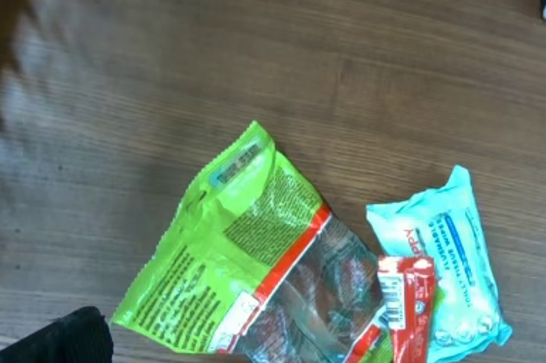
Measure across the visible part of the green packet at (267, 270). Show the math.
Real size ≈ 14.6 cm
Endpoints: (174, 216), (381, 337)
Size in the image = √((381 − 174)² + (337 − 216)²) = 240 px
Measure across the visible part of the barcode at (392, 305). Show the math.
Real size ≈ 3.5 cm
Endpoints: (391, 273), (393, 329)
Size in the image = √((393 − 391)² + (329 − 273)²) = 56 px
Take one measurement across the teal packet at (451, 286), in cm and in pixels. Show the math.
Real size ≈ 11.1 cm
Endpoints: (417, 193), (476, 351)
Size in the image = √((476 − 417)² + (351 − 193)²) = 169 px
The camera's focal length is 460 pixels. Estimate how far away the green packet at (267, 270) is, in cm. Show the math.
Distance = focal length × real size ÷ size in the image = 460 × 14.6 ÷ 240 = 28.0 cm
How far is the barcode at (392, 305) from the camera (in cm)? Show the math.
Distance = focal length × real size ÷ size in the image = 460 × 3.5 ÷ 56 = 28.8 cm
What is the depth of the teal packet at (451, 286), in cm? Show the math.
Distance = focal length × real size ÷ size in the image = 460 × 11.1 ÷ 169 = 30.2 cm
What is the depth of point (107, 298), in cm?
28.4
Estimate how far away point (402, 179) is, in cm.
33.5
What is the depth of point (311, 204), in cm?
29.1
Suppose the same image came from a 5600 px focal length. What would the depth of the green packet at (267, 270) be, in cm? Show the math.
Distance = focal length × real size ÷ size in the image = 5600 × 14.6 ÷ 240 = 340.7 cm
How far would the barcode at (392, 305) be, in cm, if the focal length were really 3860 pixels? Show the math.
Distance = focal length × real size ÷ size in the image = 3860 × 3.5 ÷ 56 = 241.2 cm
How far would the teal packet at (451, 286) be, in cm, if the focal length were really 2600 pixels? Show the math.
Distance = focal length × real size ÷ size in the image = 2600 × 11.1 ÷ 169 = 170.8 cm
